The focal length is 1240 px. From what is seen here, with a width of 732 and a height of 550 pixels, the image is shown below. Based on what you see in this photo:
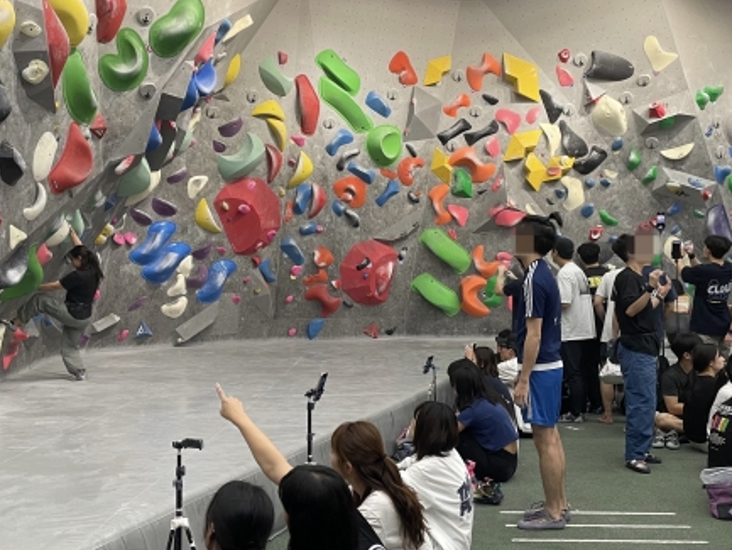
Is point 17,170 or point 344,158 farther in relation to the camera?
point 344,158

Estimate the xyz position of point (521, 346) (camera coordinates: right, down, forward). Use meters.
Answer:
(0.74, 0.34, 5.90)

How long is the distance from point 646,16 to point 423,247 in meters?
3.02

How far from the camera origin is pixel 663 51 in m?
11.5

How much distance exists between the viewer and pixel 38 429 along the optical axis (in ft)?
21.1

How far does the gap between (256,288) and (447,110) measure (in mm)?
2542

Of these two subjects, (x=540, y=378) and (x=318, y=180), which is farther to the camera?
(x=318, y=180)

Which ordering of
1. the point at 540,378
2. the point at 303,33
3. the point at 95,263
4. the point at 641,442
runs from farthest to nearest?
the point at 303,33 > the point at 95,263 > the point at 641,442 > the point at 540,378

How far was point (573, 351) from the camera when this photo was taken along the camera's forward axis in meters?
8.20

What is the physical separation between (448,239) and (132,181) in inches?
149

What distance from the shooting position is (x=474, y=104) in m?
11.8

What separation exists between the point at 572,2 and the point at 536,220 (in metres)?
6.70

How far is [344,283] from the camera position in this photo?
456 inches

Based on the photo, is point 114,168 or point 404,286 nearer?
point 114,168

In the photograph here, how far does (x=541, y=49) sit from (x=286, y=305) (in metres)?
3.44

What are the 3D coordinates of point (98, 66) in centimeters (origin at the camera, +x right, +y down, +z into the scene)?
(-176, -137, 814)

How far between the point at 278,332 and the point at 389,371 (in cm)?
265

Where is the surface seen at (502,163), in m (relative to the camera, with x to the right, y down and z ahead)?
(1.30, -1.06, 11.72)

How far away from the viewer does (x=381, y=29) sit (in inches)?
461

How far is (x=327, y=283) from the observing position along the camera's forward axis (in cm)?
1153

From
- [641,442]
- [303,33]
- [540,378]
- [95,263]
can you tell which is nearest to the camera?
[540,378]

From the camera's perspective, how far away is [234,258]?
10749 mm

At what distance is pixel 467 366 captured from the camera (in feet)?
19.8
